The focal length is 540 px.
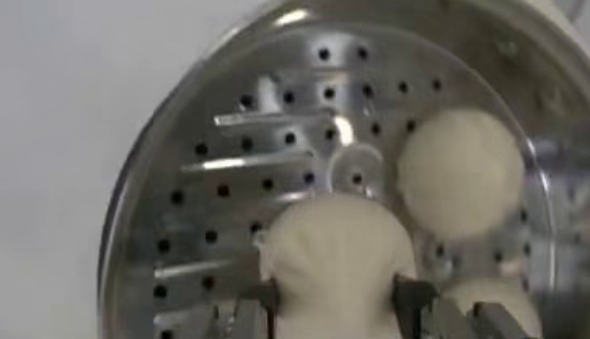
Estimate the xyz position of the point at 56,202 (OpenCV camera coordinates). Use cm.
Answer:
(-17.3, 2.4, 39.5)

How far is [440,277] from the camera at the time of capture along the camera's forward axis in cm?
33.1

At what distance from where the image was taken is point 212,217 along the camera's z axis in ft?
0.934

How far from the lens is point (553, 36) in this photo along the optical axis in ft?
0.921

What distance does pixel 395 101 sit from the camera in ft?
1.062

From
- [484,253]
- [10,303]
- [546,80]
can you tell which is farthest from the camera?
[10,303]

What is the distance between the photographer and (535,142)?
344 mm

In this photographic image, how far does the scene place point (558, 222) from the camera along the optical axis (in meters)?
0.350

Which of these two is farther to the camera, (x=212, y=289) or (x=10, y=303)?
(x=10, y=303)

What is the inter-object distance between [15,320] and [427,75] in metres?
0.330

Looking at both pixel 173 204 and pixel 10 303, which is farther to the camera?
pixel 10 303

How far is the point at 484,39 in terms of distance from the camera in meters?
0.314

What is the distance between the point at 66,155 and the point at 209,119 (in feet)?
0.551

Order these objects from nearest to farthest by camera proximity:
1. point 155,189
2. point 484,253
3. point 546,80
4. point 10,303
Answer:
point 155,189 → point 546,80 → point 484,253 → point 10,303

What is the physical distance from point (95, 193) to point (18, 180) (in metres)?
0.052

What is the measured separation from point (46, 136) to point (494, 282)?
0.326 m

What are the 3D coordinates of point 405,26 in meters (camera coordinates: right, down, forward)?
(0.066, -0.085, 0.318)

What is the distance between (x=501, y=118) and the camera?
1.131 ft

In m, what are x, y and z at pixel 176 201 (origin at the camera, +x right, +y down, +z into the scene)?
(-0.060, 0.016, 0.278)

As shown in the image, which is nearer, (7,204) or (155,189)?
(155,189)

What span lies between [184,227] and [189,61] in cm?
19.0

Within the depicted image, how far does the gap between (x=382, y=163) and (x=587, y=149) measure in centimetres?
12.3

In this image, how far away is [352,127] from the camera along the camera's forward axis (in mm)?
313
